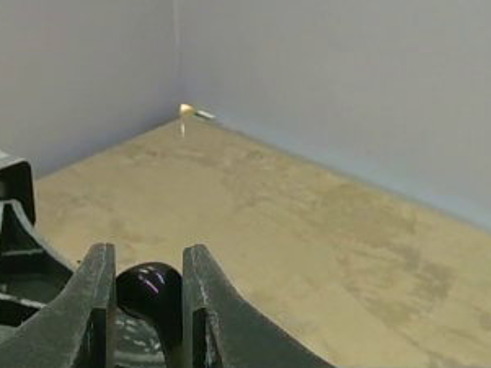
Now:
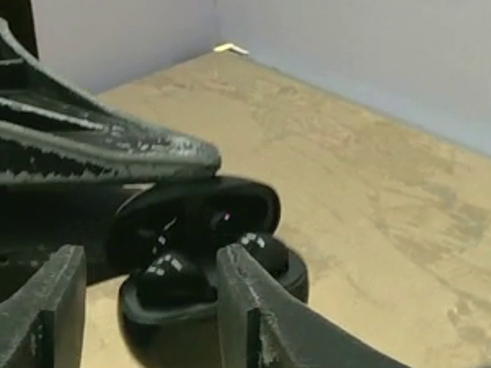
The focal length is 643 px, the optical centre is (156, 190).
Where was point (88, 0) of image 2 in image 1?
[60, 75]
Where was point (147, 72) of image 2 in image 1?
[118, 139]
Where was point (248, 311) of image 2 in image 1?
on the gripper
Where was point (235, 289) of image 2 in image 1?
on the gripper
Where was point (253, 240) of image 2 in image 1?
moved
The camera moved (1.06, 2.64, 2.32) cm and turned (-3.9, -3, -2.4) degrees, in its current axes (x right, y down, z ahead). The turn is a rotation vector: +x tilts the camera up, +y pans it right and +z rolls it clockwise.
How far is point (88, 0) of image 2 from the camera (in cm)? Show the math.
In image 1: (60, 75)
Lens distortion: small
With the camera's turn undone = (60, 75) rotated by (3.9, 3, 2.4) degrees = (99, 27)
Parallax in y = 27 - 0 = 27 px
Pixels from centre = 27 - 190 = -163 px
Depth = (focal length * move down - pixels from centre * move ahead) / parallax = (643 * 2.64 - (-163) * 2.32) / 27 = (1697.52 - (-378.16)) / 27 = 2075.68 / 27 = 76.9 cm
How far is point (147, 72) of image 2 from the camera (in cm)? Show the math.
In image 1: (118, 139)
Lens distortion: small
With the camera's turn undone = (118, 139) rotated by (3.9, 3, 2.4) degrees = (155, 94)
Parallax in y = 94 - 72 = 22 px
Pixels from centre = 94 - 190 = -96 px
Depth = (focal length * move down - pixels from centre * move ahead) / parallax = (643 * 2.64 - (-96) * 2.32) / 22 = (1697.52 - (-222.72)) / 22 = 1920.24 / 22 = 87.3 cm
